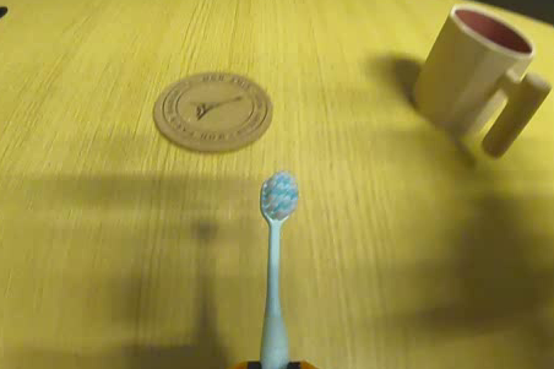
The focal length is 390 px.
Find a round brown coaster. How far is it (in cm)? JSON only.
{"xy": [212, 112], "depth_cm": 28.6}
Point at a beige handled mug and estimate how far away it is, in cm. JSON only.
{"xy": [476, 77], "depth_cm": 25.4}
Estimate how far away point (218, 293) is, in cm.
20.8
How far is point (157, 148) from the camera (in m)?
0.262
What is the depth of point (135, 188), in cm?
24.2
